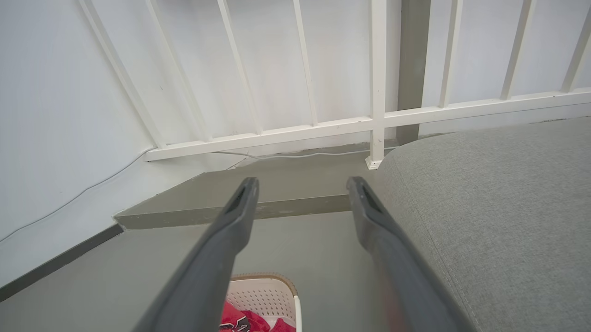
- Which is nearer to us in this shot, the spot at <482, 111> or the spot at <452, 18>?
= spot at <452, 18>
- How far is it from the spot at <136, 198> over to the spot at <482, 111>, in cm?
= 124.8
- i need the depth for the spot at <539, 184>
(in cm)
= 25.1
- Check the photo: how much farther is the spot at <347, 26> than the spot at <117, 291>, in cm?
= 15.3
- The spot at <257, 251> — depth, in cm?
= 68.5
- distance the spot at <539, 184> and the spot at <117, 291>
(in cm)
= 97.6
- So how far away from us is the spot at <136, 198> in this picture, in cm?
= 88.3
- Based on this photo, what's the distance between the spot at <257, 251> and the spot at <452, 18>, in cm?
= 84.1
